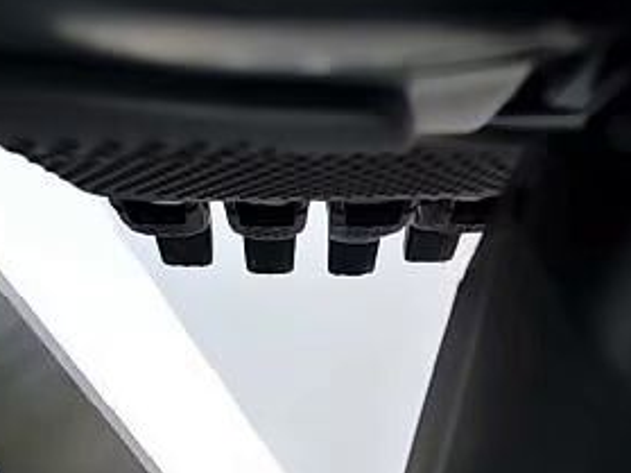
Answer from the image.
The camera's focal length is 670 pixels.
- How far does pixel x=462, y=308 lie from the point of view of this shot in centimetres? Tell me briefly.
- From where the picture was taken, pixel x=462, y=308 is about 6 centimetres away.
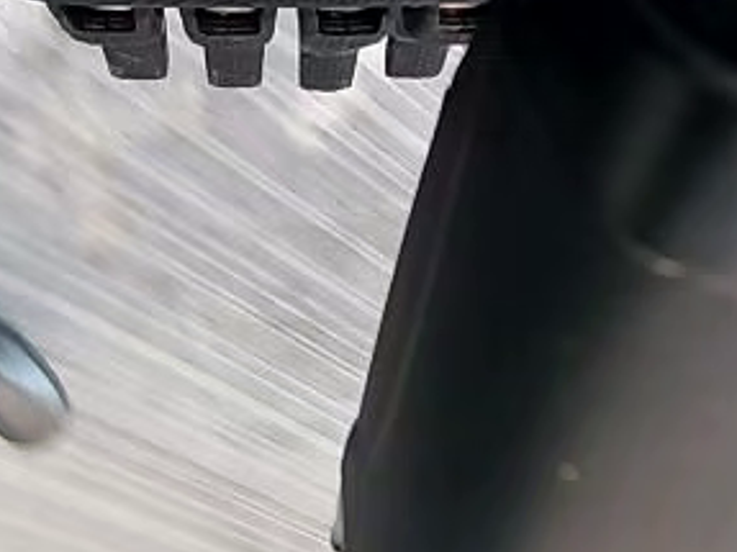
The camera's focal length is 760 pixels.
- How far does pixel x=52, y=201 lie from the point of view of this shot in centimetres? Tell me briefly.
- From where the picture was taken, pixel x=52, y=201 is about 61 centimetres away.
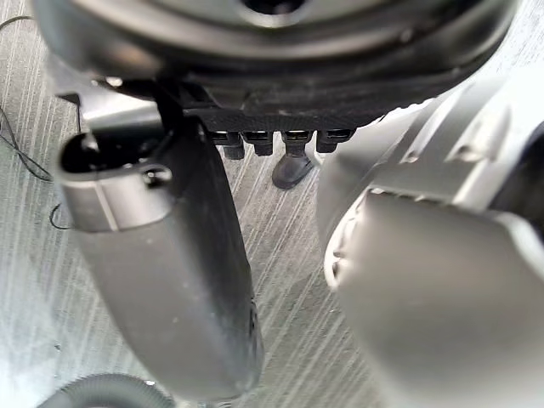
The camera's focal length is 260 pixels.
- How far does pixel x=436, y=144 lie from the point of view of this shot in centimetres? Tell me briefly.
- From where the picture was taken, pixel x=436, y=144 is about 13 centimetres away.
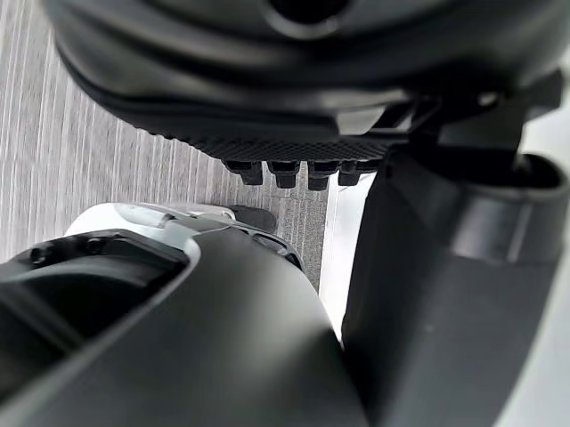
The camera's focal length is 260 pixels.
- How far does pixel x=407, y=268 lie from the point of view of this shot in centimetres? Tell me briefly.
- From where the picture was taken, pixel x=407, y=268 is about 4 centimetres away.
